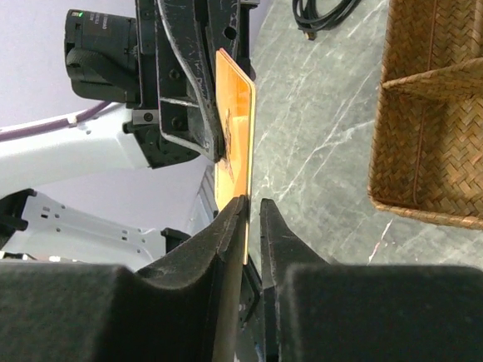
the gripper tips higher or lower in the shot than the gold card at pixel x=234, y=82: lower
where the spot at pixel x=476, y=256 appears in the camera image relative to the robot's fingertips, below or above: below
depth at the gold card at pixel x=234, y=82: 0.15 metres
